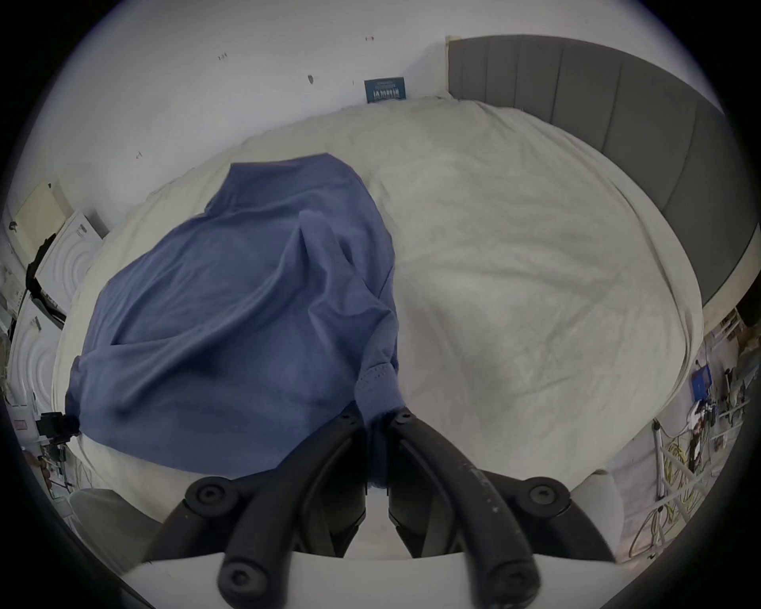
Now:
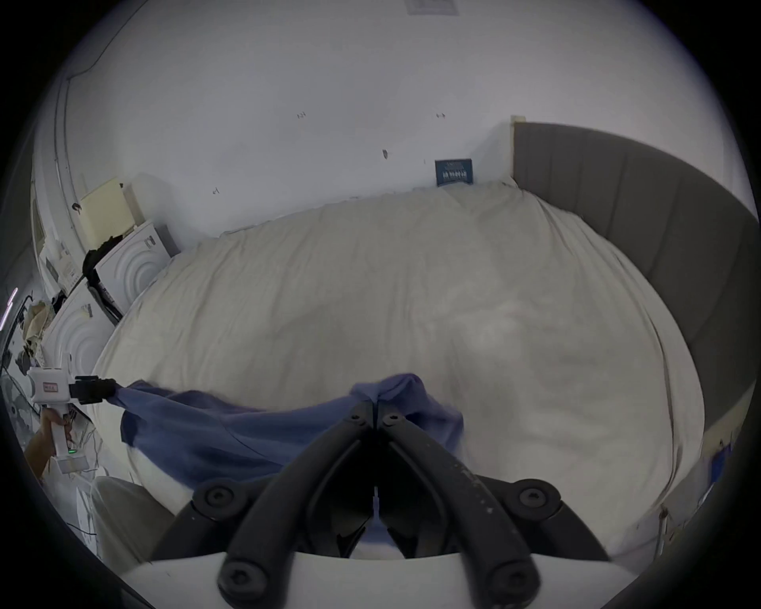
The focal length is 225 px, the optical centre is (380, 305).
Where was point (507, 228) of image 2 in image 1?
[440, 115]
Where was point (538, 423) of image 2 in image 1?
[512, 255]
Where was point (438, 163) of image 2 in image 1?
[367, 83]
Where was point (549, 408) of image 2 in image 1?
[521, 241]
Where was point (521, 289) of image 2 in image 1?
[457, 146]
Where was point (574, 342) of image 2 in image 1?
[531, 185]
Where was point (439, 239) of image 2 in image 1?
[362, 126]
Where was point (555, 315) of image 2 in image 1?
[501, 164]
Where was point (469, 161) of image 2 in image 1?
[400, 79]
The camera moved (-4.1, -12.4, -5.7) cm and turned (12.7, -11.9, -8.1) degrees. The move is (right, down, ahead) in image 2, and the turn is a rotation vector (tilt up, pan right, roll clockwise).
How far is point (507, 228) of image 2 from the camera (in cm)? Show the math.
Same point in image 1: (440, 115)
Lens distortion: too large to triangulate
Estimated depth: about 48.2 cm
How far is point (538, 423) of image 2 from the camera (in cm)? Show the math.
Same point in image 1: (512, 255)
Lens distortion: too large to triangulate
Estimated depth: about 19.3 cm
